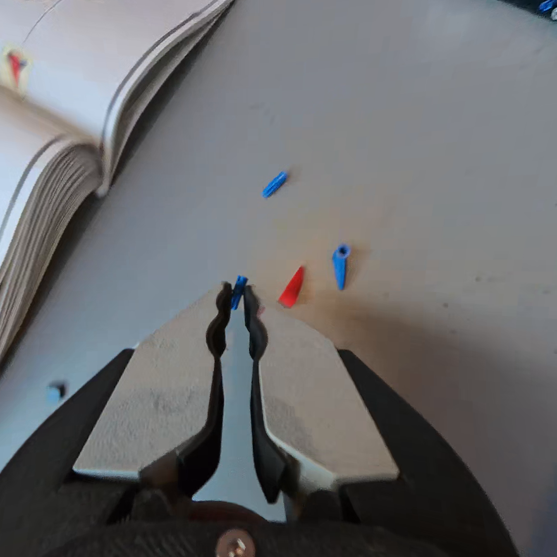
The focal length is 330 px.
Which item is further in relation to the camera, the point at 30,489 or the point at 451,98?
the point at 451,98

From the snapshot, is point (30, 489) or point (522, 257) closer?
point (30, 489)

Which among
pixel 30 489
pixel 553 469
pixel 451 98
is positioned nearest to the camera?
pixel 30 489

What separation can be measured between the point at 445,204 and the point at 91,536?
0.213 metres

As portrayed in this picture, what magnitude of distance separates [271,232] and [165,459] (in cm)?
14.6

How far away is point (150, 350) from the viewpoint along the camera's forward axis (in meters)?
0.089

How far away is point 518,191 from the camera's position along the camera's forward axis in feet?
0.676

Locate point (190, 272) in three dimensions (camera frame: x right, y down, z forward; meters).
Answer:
(-0.050, -0.003, 0.183)

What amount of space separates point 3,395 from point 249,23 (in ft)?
0.845

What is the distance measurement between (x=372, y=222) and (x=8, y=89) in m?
0.206

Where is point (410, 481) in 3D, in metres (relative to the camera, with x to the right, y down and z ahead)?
(0.025, 0.039, 0.062)

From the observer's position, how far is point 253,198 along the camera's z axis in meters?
0.195

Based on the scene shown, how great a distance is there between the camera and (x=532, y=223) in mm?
202

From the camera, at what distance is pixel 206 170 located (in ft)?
0.645

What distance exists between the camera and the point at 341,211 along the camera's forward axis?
0.197 m

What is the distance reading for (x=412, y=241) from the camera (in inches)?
7.72

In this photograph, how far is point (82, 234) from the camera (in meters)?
0.183

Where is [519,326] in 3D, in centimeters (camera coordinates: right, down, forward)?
(12.5, 2.7, 19.0)

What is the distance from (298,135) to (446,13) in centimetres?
11.3

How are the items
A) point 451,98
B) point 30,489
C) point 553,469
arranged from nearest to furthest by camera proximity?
1. point 30,489
2. point 553,469
3. point 451,98

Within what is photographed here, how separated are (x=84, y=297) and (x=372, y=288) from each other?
0.523 ft

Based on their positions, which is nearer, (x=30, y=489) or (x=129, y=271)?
(x=30, y=489)

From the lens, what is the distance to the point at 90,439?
6.2cm
